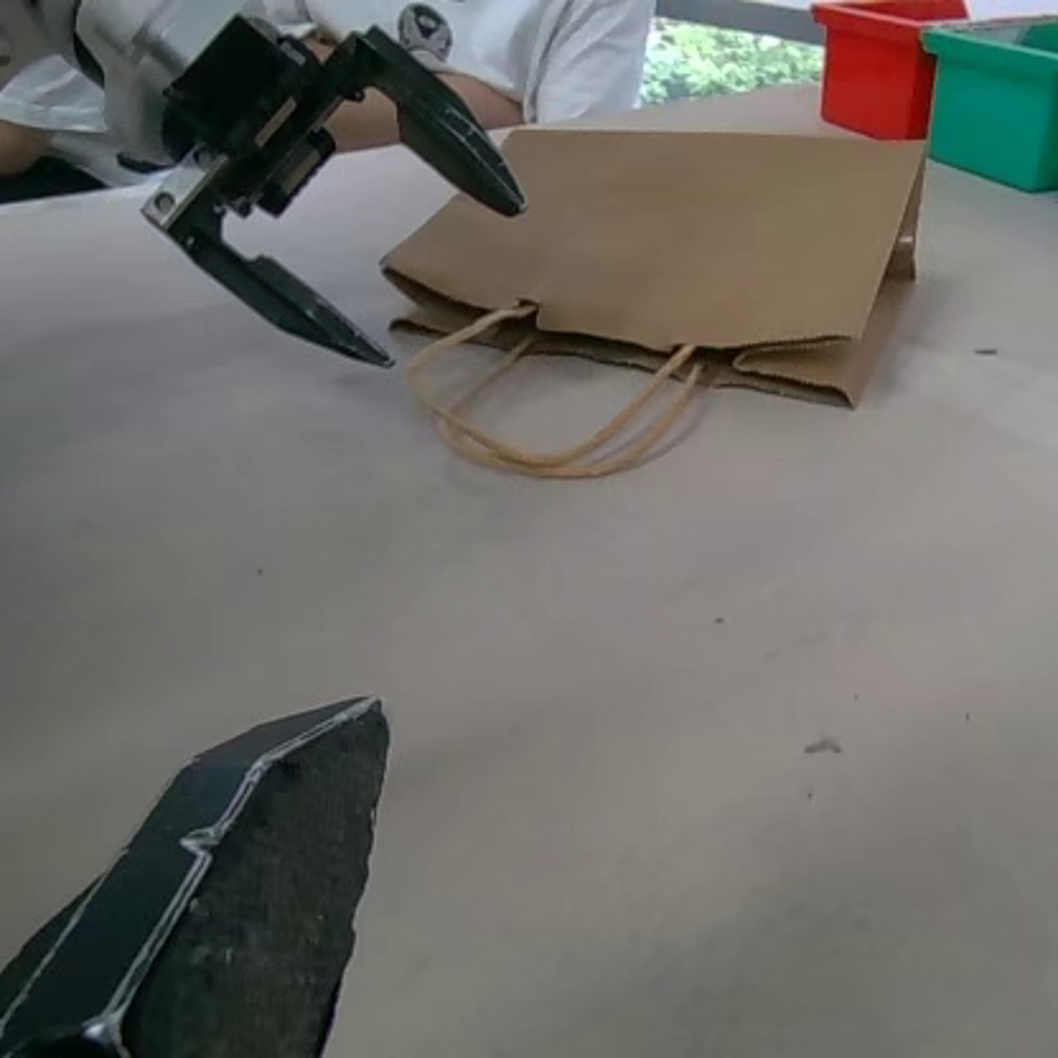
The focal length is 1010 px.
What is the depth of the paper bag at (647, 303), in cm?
41.4
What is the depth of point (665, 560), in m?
0.28
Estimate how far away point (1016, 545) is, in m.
0.28
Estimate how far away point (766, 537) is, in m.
0.29
